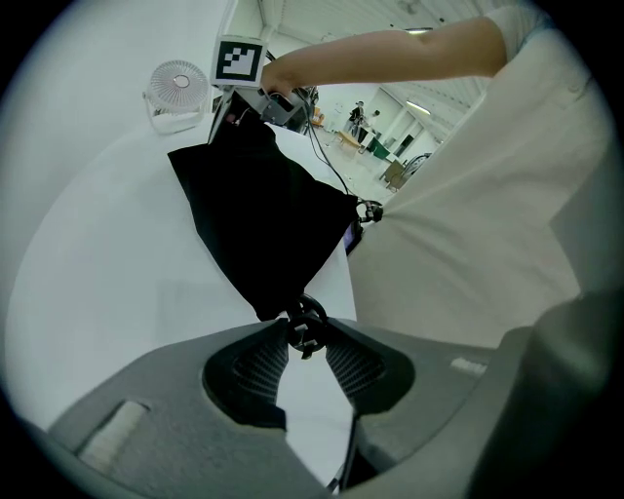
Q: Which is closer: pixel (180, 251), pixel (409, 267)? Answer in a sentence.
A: For pixel (180, 251) versus pixel (409, 267), closer to the camera is pixel (180, 251).
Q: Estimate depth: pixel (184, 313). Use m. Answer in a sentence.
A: In camera coordinates, pixel (184, 313) has a depth of 0.114 m.
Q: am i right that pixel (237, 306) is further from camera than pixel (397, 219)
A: No
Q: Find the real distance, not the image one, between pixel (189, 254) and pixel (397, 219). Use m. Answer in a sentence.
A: The Euclidean distance from pixel (189, 254) to pixel (397, 219) measures 0.325 m.
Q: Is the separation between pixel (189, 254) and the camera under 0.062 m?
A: No
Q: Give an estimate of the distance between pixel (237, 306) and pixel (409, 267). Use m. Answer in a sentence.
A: From pixel (237, 306) to pixel (409, 267) it is 0.238 m.
